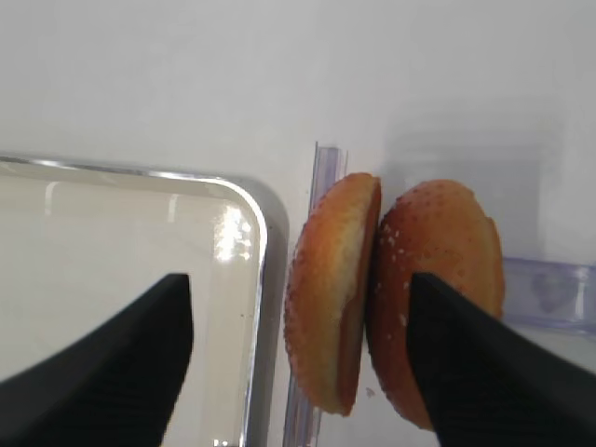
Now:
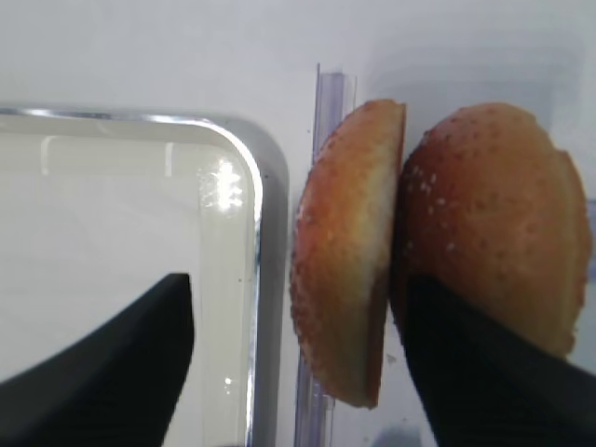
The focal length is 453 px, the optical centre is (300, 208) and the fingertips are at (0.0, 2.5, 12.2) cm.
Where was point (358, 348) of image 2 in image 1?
[332, 356]
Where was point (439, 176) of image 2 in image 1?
[400, 232]
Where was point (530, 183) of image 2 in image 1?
[461, 240]
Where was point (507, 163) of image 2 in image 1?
[447, 225]
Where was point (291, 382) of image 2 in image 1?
[280, 409]
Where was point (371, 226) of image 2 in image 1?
[344, 265]
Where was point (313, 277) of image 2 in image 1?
[301, 302]
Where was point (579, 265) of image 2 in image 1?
[497, 301]
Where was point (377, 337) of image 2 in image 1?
[348, 351]
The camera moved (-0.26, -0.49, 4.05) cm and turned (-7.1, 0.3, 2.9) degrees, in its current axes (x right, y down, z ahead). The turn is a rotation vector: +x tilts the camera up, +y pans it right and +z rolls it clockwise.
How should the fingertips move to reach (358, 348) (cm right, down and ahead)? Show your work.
Same point in image 1: (332, 356)
Lens distortion: small
Without the rotation = (332, 356) rotated by (7.1, -0.3, -2.9) degrees = (334, 294)
Parallax in y = 294 - 348 = -54 px
Pixels from centre = 294 - 208 = 86 px
Depth = (focal length * move down - pixels from centre * move ahead) / parallax = (453 * (-0.49) - 86 * 4.05) / (-54) = (-221.97 - 348.3) / (-54) = -570.27 / (-54) = 10.6 cm
Right of the camera = (x - centre x) * depth / focal length = (358 - 300) * 10.6 / 453 = 1.4 cm
Down from the camera = (y - centre y) * depth / focal length = (348 - 208) * 10.6 / 453 = 3.3 cm
From the fingertips = (right, down, depth) - fingertips = (1.4, 3.3, 10.6) - (0.0, 2.5, 12.2) = (1.4, 0.8, -1.6) cm
If I closed now, would that point be between the fingertips? yes
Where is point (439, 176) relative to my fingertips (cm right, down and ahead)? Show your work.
Same point in image 1: (400, 232)
Lens distortion: small
Without the rotation = (400, 232) rotated by (7.1, -0.3, -2.9) degrees = (397, 171)
Parallax in x = 397 - 439 = -42 px
Pixels from centre = 397 - 300 = 97 px
Depth = (focal length * move right - pixels from centre * move ahead) / parallax = (453 * (-0.26) - 97 * 4.05) / (-42) = (-117.78 - 392.85) / (-42) = -510.63 / (-42) = 12.2 cm
Right of the camera = (x - centre x) * depth / focal length = (439 - 300) * 12.2 / 453 = 3.7 cm
Down from the camera = (y - centre y) * depth / focal length = (176 - 208) * 12.2 / 453 = -0.9 cm
From the fingertips = (right, down, depth) - fingertips = (3.7, -0.9, 12.2) - (0.0, 2.5, 12.2) = (3.7, -3.4, 0.0) cm
If I closed now, would that point be between the fingertips? no
